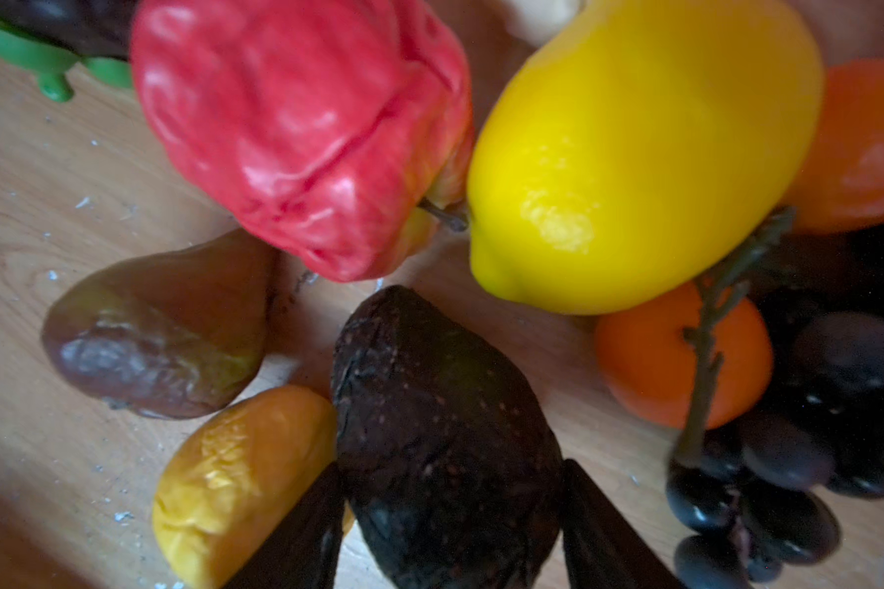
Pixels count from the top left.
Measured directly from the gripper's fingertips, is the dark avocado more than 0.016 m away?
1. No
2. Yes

2

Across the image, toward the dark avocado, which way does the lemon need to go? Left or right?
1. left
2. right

1

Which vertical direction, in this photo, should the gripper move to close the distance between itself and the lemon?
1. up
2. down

1

